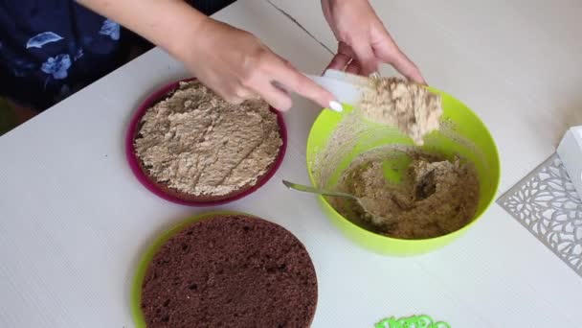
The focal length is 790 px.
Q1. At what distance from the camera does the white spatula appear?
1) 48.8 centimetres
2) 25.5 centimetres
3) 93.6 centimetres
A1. 3

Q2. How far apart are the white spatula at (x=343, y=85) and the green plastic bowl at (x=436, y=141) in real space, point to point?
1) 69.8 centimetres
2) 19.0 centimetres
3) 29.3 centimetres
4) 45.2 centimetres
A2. 2

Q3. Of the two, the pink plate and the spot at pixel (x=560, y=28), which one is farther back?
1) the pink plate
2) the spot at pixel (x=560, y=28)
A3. 2

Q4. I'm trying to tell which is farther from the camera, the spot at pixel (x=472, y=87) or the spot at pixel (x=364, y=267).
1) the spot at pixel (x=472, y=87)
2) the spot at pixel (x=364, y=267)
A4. 1

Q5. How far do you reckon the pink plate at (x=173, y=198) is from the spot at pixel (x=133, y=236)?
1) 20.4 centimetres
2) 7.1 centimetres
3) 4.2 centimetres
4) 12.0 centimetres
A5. 2

